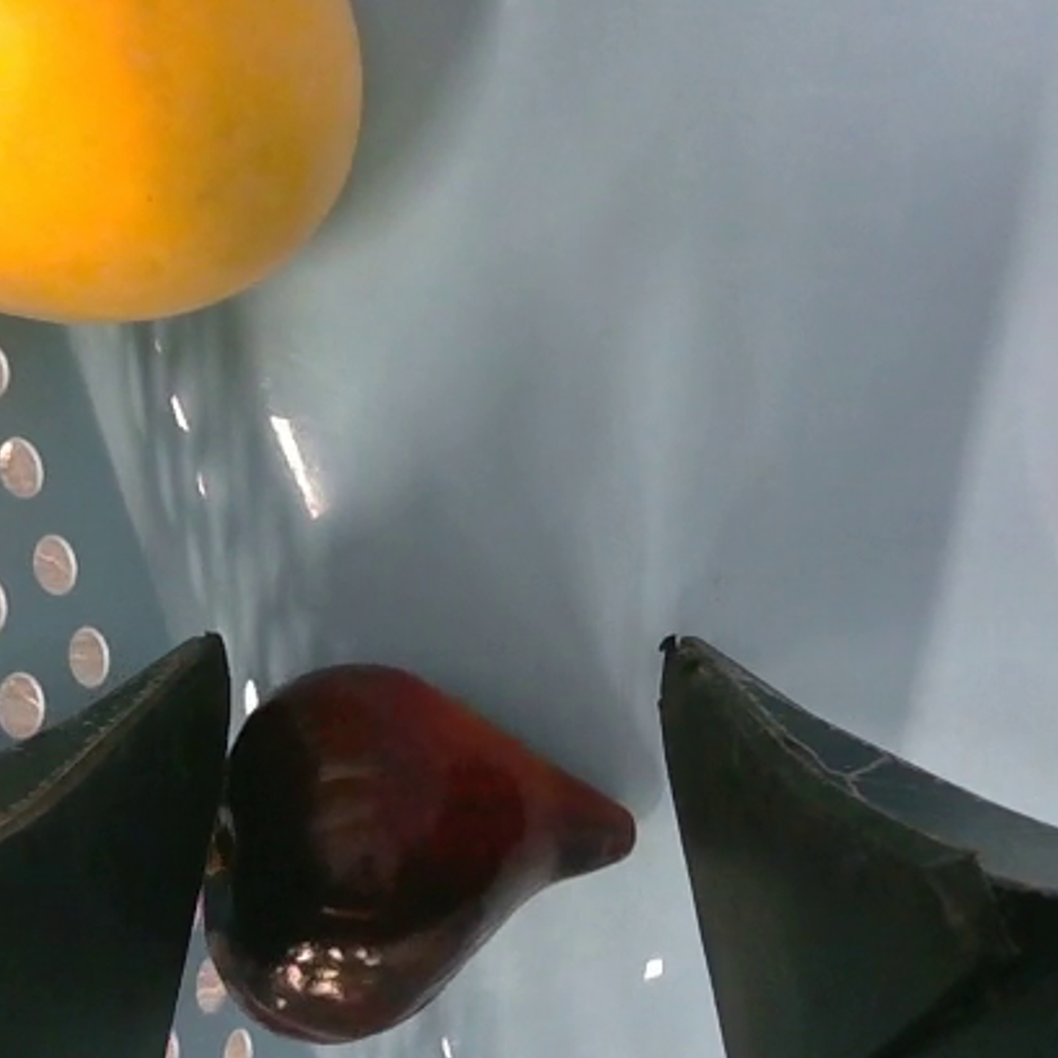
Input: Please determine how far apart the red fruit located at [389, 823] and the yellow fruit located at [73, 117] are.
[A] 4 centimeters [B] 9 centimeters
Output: B
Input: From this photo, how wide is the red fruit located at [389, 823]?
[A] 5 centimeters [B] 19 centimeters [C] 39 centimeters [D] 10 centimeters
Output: A
